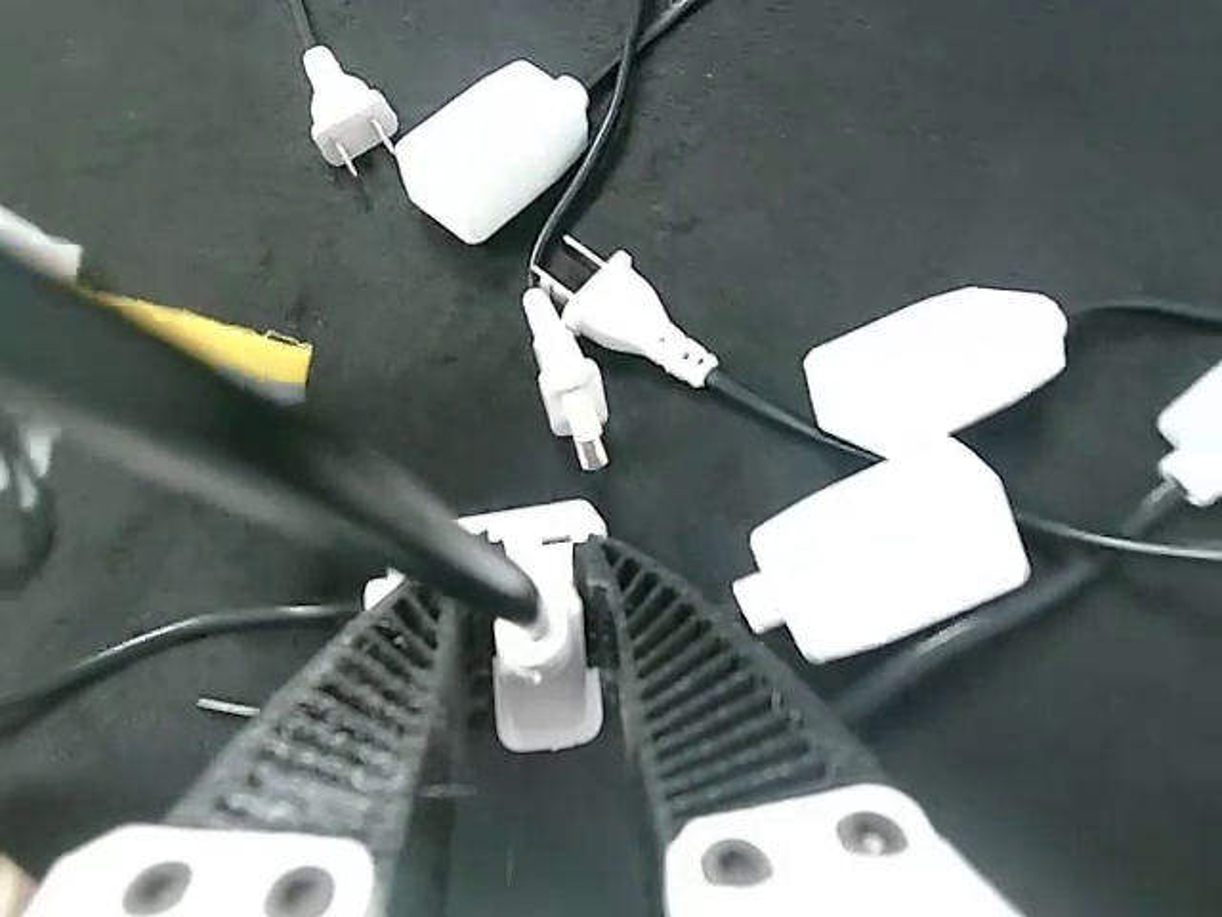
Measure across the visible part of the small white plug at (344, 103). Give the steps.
Real size ~ 2.0 cm
Opposite edges: (311, 125), (369, 88)
Apparent size = sqrt((369 - 311)**2 + (125 - 88)**2) = 69 px
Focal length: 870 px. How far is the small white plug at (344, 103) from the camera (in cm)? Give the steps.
Depth = focal length * real size / apparent size = 870 * 2.0 / 69 = 25.2 cm
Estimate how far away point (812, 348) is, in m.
0.218
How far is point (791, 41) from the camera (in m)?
0.253
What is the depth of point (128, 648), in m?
0.214
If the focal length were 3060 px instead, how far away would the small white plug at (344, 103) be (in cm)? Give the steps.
Depth = focal length * real size / apparent size = 3060 * 2.0 / 69 = 88.7 cm
